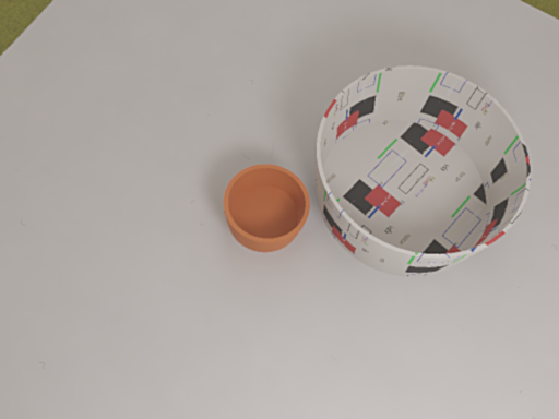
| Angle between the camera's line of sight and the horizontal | 65° |
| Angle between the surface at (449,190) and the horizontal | 0° |
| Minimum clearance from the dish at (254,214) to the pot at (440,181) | 1 cm |
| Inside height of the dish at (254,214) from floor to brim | 3 cm |
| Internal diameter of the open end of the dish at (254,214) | 7 cm |
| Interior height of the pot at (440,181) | 8 cm |
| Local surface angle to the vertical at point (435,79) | 6° |
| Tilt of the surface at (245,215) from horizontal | 0° |
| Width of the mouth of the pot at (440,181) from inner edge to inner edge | 20 cm |
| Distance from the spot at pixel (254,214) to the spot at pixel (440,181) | 20 cm |
